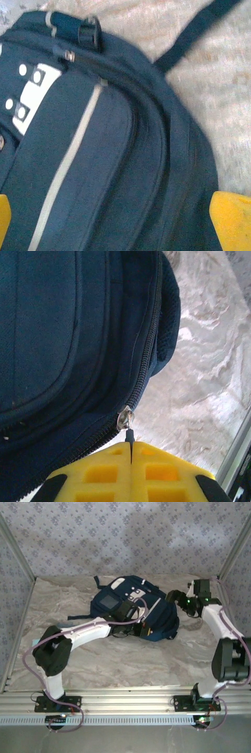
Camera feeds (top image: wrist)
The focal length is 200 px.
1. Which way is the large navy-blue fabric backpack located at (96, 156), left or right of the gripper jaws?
left
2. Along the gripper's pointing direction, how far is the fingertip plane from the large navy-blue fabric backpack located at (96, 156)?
9.7 centimeters
